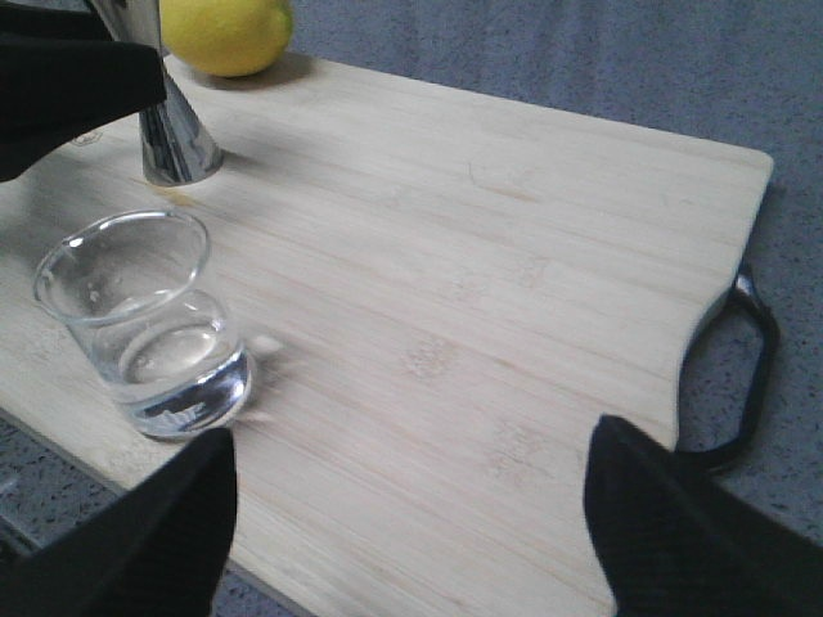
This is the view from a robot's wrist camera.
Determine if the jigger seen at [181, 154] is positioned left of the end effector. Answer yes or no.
yes

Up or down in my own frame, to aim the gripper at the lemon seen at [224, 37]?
up

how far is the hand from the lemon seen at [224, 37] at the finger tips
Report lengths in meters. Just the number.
0.322

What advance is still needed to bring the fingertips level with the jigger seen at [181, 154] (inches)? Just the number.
8.7

